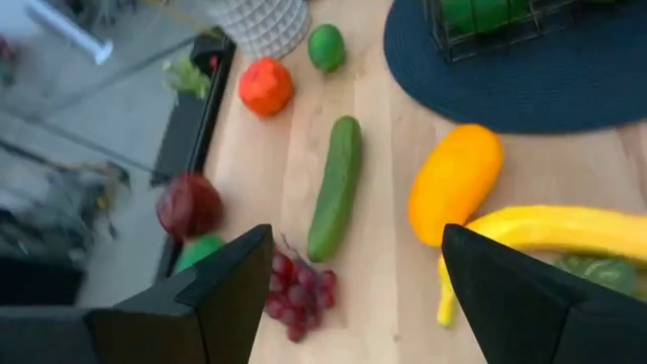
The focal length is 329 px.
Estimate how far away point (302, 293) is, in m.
0.295
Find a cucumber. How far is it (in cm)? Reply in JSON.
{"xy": [334, 187], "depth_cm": 33.0}
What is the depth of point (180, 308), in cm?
5.7
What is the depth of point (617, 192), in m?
0.243
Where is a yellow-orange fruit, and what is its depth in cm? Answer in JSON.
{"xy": [455, 182], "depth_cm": 25.7}
